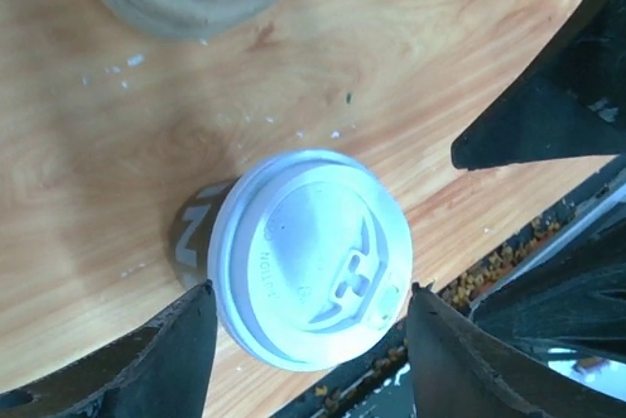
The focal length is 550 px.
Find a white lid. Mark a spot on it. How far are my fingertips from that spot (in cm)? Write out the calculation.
Where the fingertips would meet: pixel (311, 296), depth ≈ 14.9 cm
White lid: pixel (308, 264), depth ≈ 20.7 cm
Ahead = object depth - fingertip depth = 20.7 - 14.9 = 5.8 cm
Right of the fingertips ≈ -0.2 cm
Down from the fingertips ≈ -0.5 cm
Total distance = √(ahead² + right² + down²) = √(5.8² + (-0.2)² + (-0.5)²) = 5.8 cm
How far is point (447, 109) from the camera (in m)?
0.39
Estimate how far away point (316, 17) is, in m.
0.32
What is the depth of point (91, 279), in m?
0.26
